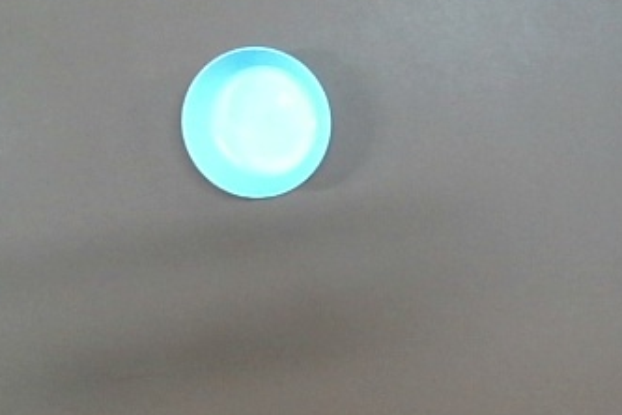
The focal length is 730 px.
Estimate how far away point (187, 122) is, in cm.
58.6
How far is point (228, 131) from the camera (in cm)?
60.2
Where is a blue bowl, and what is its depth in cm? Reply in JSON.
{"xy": [256, 124], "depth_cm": 60.0}
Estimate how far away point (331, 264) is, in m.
0.628
